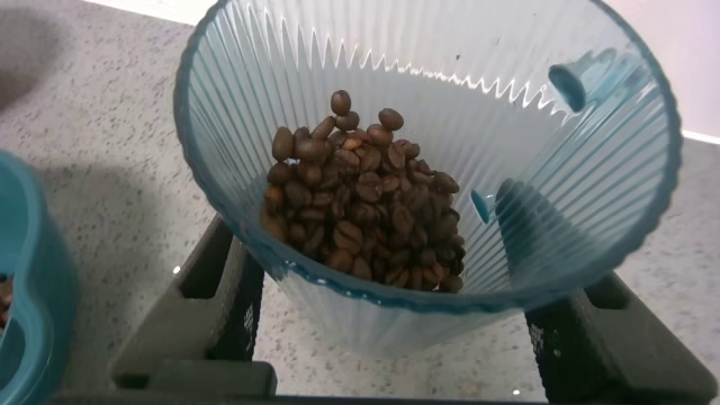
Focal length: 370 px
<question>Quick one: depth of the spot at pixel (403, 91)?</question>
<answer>Close to 13.8 cm.</answer>
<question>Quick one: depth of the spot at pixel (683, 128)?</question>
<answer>Close to 29.9 cm.</answer>
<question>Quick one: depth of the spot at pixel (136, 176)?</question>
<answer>Close to 26.2 cm.</answer>
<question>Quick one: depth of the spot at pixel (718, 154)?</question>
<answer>Close to 29.7 cm.</answer>
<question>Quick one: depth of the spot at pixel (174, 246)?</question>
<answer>Close to 23.9 cm.</answer>
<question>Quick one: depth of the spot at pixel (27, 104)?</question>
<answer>Close to 29.0 cm.</answer>
